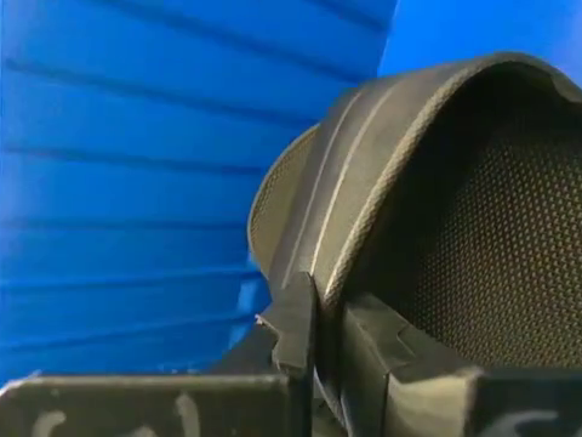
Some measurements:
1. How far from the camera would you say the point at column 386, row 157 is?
About 9.6 centimetres.
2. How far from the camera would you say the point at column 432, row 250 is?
About 14.9 centimetres.
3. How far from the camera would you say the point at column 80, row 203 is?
About 17.2 centimetres.
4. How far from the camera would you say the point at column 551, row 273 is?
About 12.9 centimetres.
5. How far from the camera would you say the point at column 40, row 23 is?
About 14.2 centimetres.
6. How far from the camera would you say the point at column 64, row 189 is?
About 16.6 centimetres.
